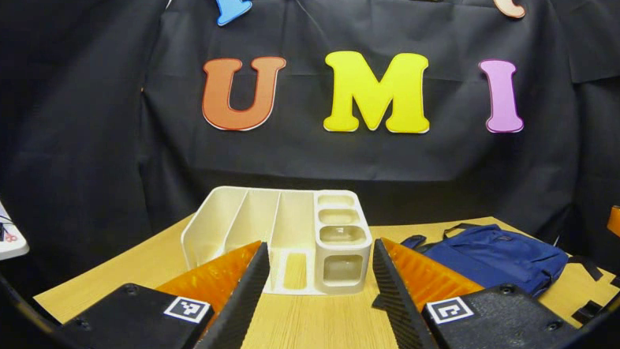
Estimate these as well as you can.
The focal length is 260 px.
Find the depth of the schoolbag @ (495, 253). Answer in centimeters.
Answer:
40.1 cm
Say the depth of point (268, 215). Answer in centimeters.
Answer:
59.2 cm
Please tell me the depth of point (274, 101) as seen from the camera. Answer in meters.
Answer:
0.778 m
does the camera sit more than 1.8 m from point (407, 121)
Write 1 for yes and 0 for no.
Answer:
0
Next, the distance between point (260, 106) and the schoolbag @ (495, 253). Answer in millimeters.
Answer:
814 mm
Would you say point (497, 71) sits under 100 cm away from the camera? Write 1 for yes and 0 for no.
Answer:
1
